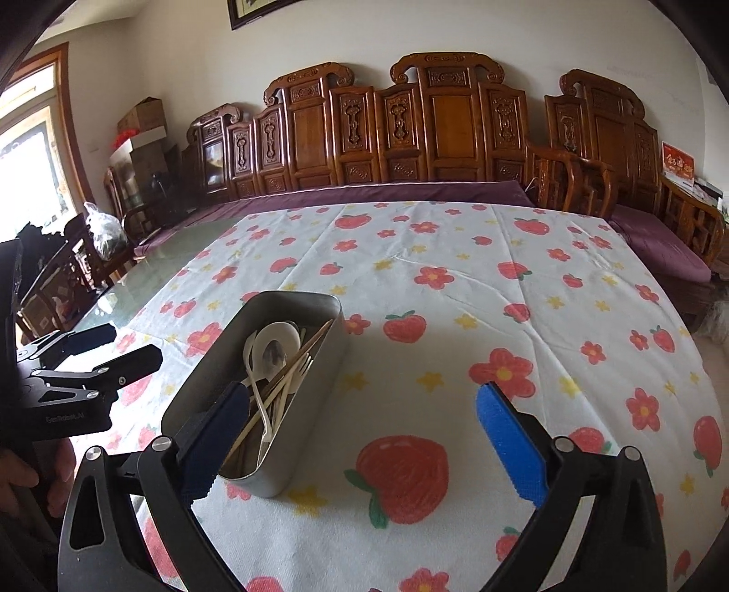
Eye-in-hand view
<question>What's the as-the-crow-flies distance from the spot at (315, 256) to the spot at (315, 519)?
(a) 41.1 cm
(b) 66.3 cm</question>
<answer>a</answer>
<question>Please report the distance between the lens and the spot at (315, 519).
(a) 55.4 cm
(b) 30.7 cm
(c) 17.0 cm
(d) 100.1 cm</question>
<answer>c</answer>
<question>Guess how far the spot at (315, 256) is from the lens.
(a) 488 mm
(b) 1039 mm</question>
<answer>a</answer>
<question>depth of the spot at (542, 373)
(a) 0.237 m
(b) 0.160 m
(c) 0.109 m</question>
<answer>a</answer>
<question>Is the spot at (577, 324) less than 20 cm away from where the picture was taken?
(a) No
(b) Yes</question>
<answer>a</answer>
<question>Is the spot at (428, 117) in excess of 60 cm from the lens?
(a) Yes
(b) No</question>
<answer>a</answer>
